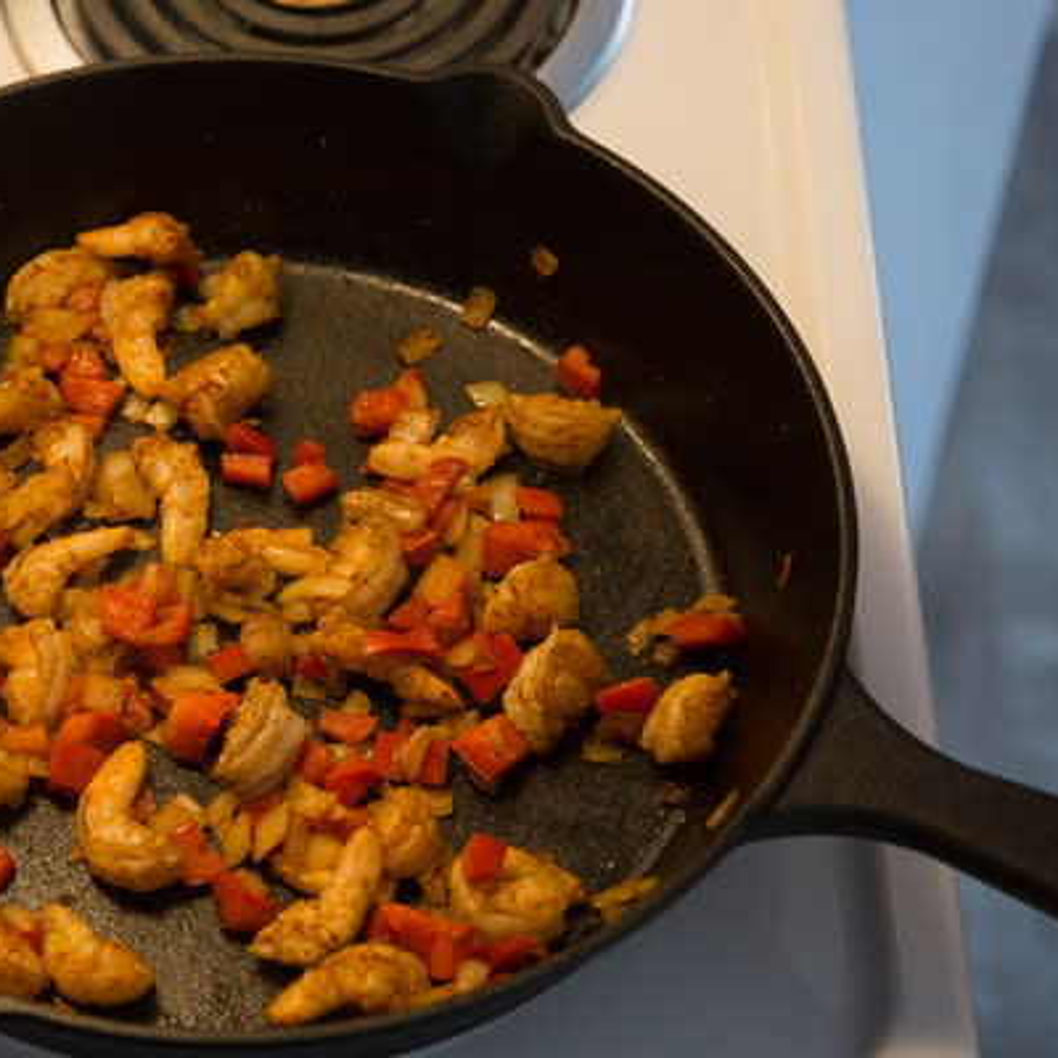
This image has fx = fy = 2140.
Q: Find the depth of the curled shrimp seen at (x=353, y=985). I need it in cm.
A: Its depth is about 52.0 centimetres.
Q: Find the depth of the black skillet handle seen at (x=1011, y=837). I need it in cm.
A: Its depth is about 47.7 centimetres.
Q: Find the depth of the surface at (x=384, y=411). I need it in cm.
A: Its depth is about 62.8 centimetres.
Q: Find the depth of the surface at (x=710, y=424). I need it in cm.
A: Its depth is about 61.5 centimetres.
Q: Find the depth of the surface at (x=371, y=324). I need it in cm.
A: Its depth is about 65.8 centimetres.
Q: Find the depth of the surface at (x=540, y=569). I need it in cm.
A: Its depth is about 59.4 centimetres.
